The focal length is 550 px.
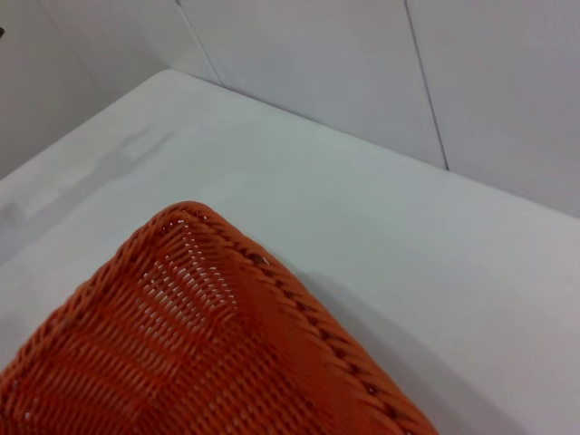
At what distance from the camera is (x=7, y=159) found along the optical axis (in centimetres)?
102.4

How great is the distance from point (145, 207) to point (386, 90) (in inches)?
11.66

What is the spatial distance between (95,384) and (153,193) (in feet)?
0.936

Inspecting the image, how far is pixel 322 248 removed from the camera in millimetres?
452

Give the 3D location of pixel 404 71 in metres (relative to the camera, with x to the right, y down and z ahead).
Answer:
(0.081, -0.111, 0.413)

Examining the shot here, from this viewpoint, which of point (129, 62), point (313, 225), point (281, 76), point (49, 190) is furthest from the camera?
point (129, 62)

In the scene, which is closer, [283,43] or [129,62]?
[283,43]

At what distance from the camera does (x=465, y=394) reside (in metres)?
0.322

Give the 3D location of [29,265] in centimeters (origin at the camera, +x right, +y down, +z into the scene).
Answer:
(-28.9, 5.1, 60.0)

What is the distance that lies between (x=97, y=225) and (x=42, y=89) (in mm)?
580

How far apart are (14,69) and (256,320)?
0.875 metres

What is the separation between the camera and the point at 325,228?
467mm

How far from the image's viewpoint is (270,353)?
14.91 inches

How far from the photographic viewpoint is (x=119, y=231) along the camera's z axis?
1.914 ft

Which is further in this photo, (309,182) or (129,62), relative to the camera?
(129,62)

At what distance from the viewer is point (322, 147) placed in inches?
21.93

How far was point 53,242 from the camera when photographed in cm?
61.8

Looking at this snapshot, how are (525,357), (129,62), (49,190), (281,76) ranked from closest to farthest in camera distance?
(525,357), (281,76), (49,190), (129,62)

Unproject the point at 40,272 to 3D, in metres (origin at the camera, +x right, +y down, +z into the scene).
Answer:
(-0.269, 0.056, 0.583)

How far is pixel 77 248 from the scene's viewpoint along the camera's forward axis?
58.9 centimetres

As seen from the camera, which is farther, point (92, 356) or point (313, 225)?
point (313, 225)

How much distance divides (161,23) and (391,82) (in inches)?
16.87

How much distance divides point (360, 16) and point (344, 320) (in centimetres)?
22.3
